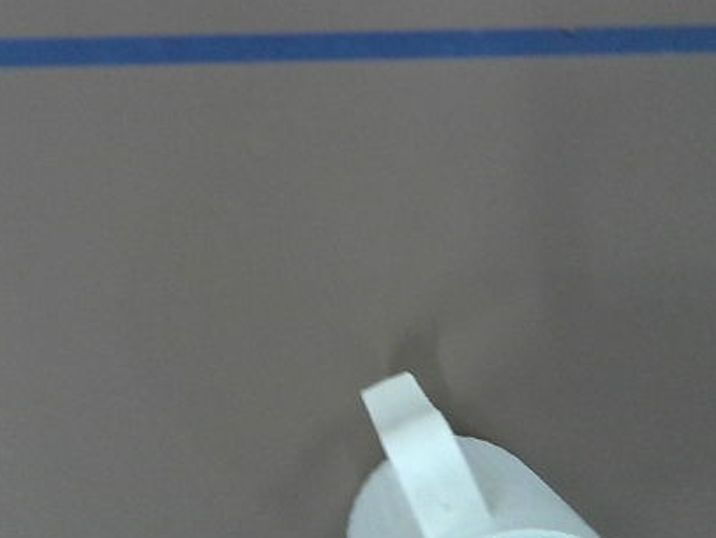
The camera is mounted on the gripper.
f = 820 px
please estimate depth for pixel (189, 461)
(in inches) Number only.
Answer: 12
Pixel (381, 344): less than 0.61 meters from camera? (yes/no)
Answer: yes
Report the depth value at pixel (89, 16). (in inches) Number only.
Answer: 11
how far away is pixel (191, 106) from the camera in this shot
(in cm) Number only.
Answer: 28
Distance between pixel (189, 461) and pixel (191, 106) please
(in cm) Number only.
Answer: 13
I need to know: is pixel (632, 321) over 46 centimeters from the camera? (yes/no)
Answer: no
